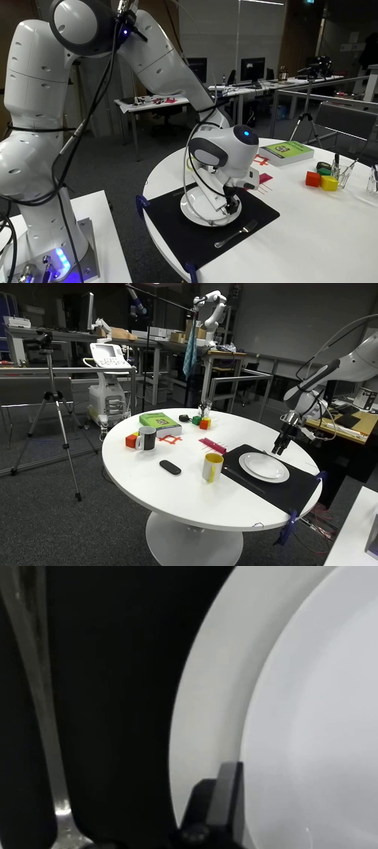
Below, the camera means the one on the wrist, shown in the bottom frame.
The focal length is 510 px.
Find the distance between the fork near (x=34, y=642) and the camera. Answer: around 18.6 cm
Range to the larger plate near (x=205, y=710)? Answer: around 18.8 cm
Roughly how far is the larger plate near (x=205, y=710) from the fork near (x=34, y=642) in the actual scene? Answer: around 6.2 cm
